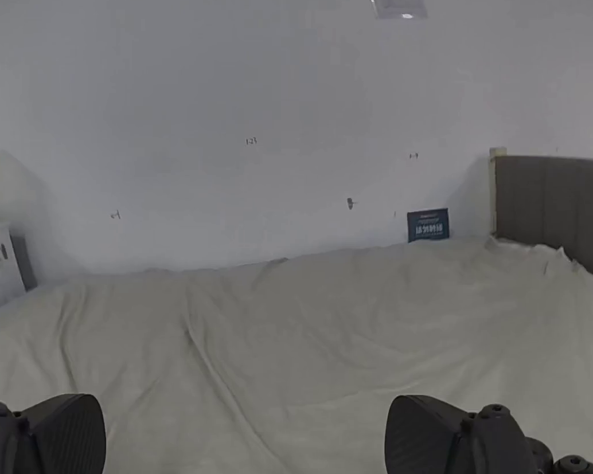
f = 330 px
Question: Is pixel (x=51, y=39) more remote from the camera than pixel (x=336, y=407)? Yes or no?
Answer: yes

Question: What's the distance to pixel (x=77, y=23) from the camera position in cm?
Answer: about 105.5 centimetres

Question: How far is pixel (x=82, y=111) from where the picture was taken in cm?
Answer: about 115.7 centimetres

